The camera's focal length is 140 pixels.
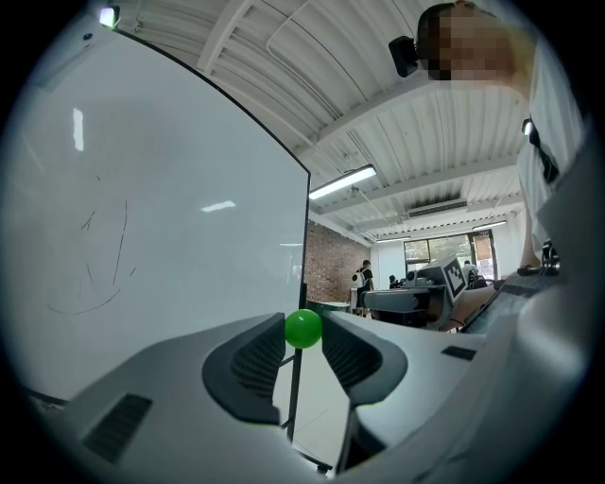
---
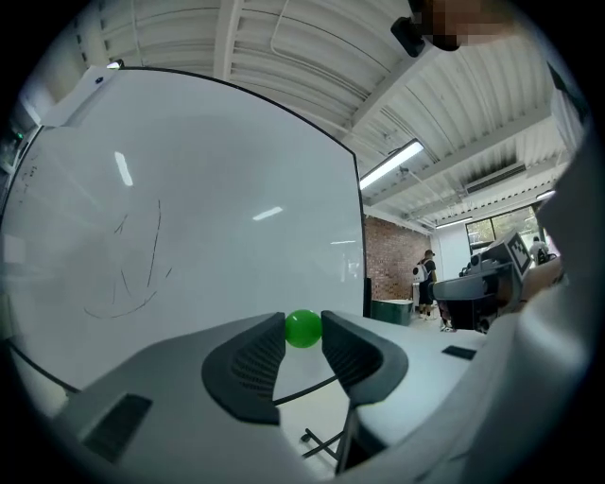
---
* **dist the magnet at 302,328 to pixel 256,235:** 23 centimetres
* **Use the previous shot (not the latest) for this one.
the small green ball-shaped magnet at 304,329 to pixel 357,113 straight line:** 187 centimetres
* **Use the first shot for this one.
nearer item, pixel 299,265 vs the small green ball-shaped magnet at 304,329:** The small green ball-shaped magnet at 304,329
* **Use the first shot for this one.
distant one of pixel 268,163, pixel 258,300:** Pixel 268,163
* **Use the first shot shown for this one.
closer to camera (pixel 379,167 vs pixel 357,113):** Pixel 357,113
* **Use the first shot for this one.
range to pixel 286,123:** 130 centimetres
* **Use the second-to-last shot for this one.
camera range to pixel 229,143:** 35 centimetres
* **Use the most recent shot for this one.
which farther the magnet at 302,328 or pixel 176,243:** Pixel 176,243
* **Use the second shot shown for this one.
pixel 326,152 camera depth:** 49 centimetres
